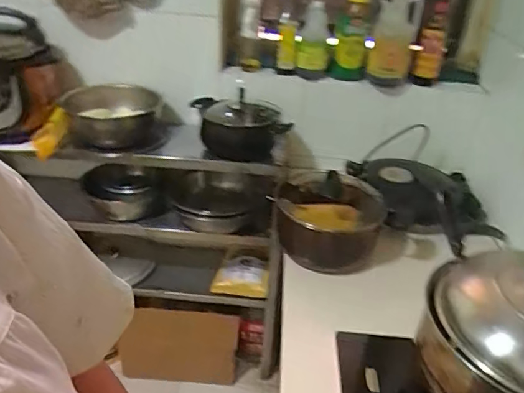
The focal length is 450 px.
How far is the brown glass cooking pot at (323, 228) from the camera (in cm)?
103.3
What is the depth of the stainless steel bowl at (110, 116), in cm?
117.1
